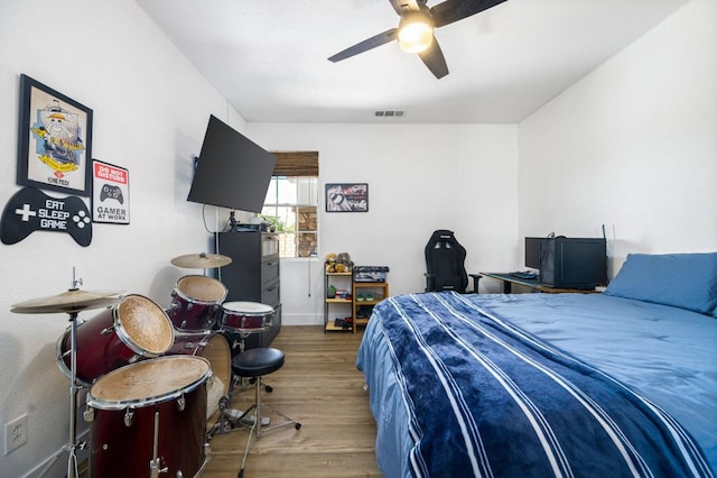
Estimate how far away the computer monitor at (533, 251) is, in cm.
329.7
